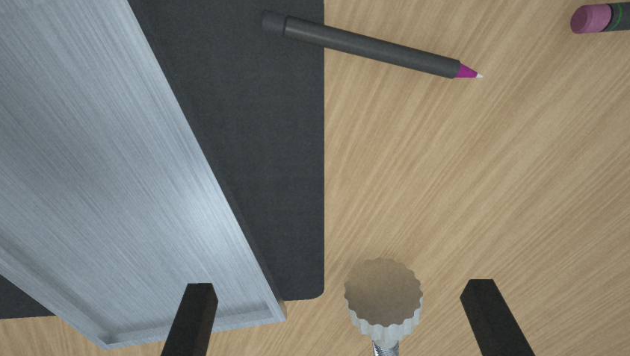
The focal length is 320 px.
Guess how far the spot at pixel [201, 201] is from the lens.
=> 17.2 cm
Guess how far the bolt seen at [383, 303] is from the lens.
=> 19.1 cm
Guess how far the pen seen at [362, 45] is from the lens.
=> 12.3 cm
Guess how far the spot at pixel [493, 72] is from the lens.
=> 14.2 cm
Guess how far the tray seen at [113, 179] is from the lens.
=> 16.0 cm
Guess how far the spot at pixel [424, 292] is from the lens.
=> 24.7 cm
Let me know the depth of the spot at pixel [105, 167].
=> 15.5 cm
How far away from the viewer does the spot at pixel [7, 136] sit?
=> 14.2 cm
